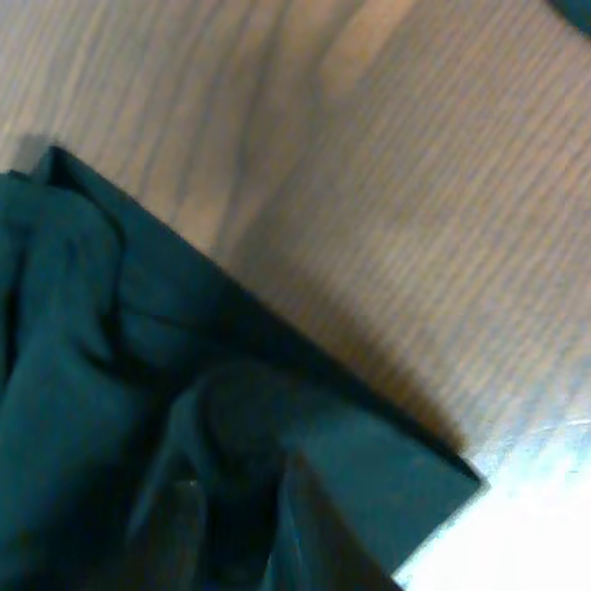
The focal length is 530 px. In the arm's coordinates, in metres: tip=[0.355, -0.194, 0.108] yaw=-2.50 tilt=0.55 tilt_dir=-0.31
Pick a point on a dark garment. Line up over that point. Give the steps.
Dark garment: at (130, 444)
Going straight down, the gripper lands at: (348, 386)
Error right in the picture: about -0.093 m
Error up in the picture: about -0.029 m
Picture right, in the arm's axes = (cos(yaw), sin(yaw)) = (cos(-2.50), sin(-2.50)) = (-0.801, -0.598)
Picture up, in the arm's axes = (-sin(yaw), cos(yaw)) = (0.598, -0.801)
Move = error right * picture right + error up * picture up = -0.093 * (-0.801, -0.598) + (-0.029) * (0.598, -0.801) = (0.057, 0.079) m
Goal = tip + move = (0.355, -0.194) + (0.057, 0.079) = (0.412, -0.115) m
Distance to move = sqrt(0.057^2 + 0.079^2) = 0.097 m
Lined up to begin with (within 0.02 m)? 0.097 >= 0.02, so no
